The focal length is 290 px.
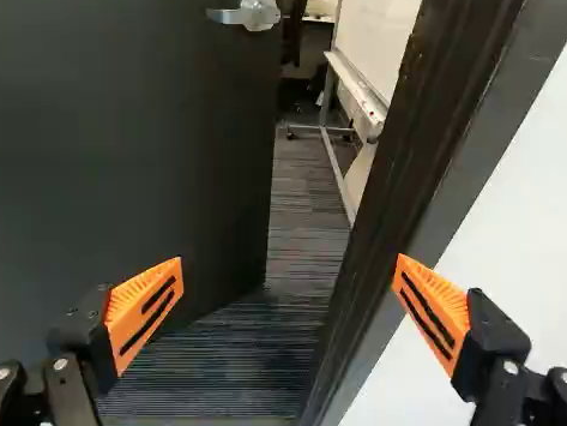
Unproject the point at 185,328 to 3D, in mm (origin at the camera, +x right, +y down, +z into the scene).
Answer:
(-369, 429, 1088)

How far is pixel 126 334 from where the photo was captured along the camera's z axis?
13.2 cm

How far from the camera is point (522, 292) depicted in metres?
0.34

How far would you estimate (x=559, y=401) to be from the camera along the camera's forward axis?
0.10 metres

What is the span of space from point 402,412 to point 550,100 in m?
0.58

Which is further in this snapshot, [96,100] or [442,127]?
[96,100]

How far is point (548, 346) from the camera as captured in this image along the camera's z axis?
0.41m

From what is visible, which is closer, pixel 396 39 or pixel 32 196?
pixel 32 196

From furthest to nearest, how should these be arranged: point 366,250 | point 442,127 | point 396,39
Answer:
point 396,39 → point 366,250 → point 442,127

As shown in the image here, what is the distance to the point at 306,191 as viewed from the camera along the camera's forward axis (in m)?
1.80

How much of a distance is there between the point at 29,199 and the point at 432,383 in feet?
2.72

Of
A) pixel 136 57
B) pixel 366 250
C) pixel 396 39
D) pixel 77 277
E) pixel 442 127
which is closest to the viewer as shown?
pixel 442 127

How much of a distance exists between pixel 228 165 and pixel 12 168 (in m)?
0.45

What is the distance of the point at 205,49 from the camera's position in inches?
22.81

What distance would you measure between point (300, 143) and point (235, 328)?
1595mm

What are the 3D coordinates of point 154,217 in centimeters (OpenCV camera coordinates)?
(-34.3, 1.2, 75.5)

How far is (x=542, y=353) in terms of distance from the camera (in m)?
0.42

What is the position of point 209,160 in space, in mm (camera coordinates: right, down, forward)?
(-196, -139, 742)

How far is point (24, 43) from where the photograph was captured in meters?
0.43

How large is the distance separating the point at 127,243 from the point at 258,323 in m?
0.60

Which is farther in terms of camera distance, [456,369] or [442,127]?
[442,127]

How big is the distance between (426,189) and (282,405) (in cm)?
93.3

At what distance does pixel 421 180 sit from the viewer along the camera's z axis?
0.25 meters
